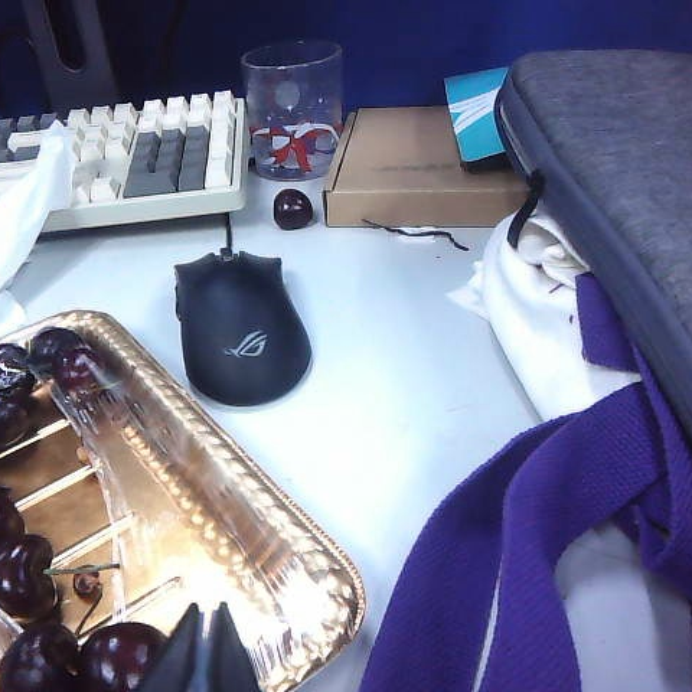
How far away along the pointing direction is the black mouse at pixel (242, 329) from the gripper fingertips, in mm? 213 millimetres.
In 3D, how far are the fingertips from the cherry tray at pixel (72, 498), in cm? 20.1 centimetres.
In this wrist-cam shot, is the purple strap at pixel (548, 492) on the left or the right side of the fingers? Right.
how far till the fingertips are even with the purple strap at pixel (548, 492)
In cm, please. 9.7 centimetres.
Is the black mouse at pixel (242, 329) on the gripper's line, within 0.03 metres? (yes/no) No.
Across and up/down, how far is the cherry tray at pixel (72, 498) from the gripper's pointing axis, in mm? 77 millimetres to the left and 121 millimetres down.
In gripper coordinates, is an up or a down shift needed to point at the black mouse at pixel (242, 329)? Down.
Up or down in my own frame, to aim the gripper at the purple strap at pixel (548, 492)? Down.
